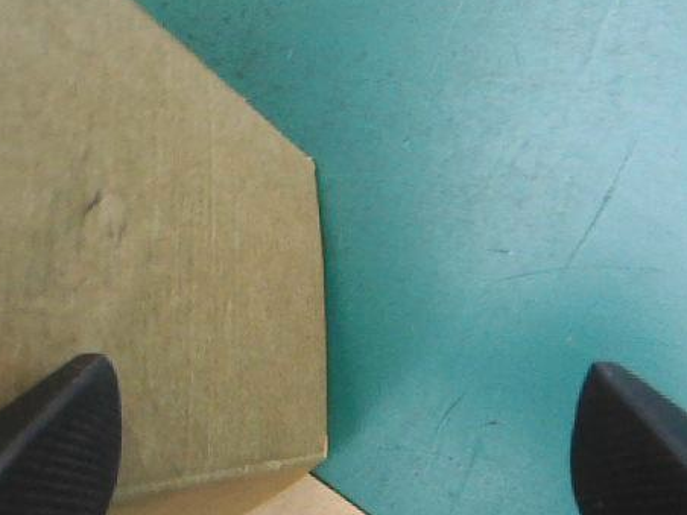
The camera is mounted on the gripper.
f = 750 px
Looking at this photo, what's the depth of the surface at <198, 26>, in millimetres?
284 mm
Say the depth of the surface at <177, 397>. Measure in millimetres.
156 mm
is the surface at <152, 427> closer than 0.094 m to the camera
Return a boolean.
False
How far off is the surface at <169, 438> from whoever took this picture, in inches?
5.9 in
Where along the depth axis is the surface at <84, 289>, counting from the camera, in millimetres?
128 mm
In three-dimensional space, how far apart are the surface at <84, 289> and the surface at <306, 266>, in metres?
0.122 m
